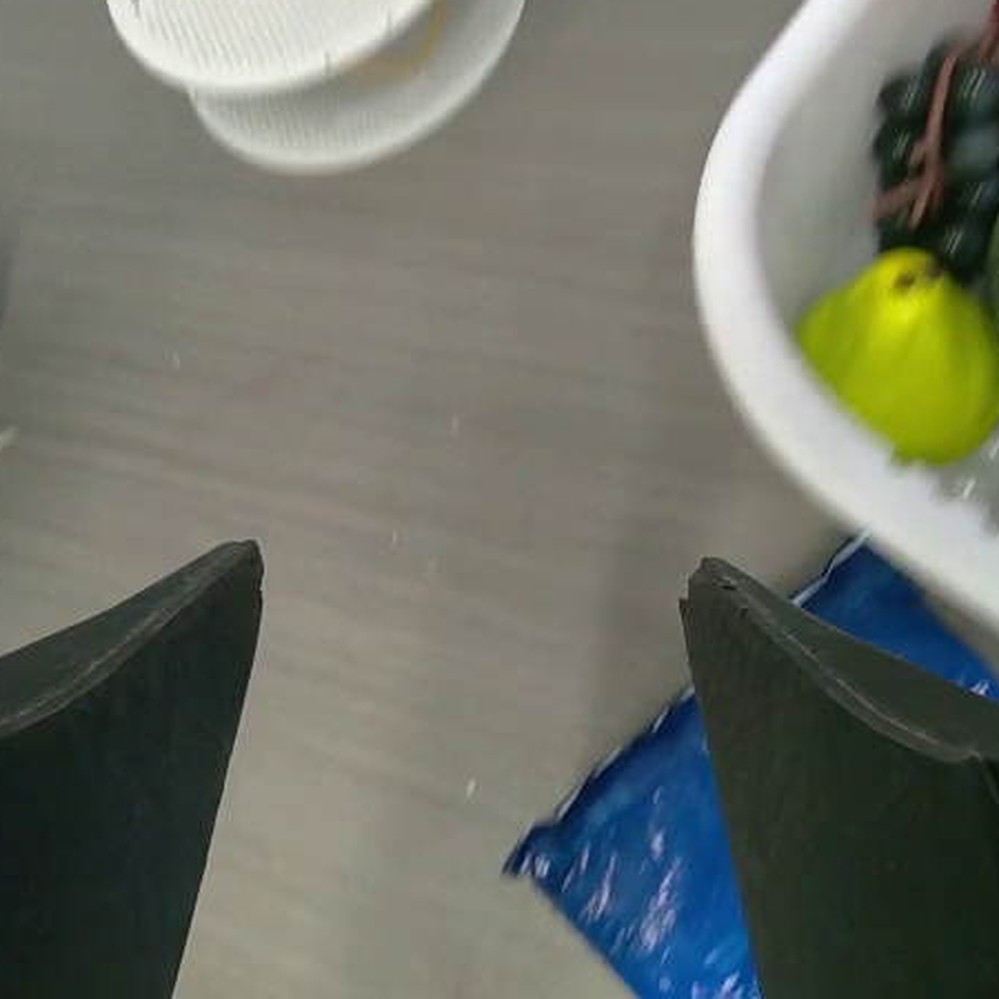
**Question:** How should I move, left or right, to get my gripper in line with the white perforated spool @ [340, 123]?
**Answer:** Left

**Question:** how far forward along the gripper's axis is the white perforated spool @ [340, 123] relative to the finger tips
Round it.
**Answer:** 33 centimetres

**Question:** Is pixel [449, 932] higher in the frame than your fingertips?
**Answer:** No

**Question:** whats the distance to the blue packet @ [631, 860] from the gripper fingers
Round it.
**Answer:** 18 centimetres

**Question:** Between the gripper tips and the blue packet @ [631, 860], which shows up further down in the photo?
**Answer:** The blue packet @ [631, 860]

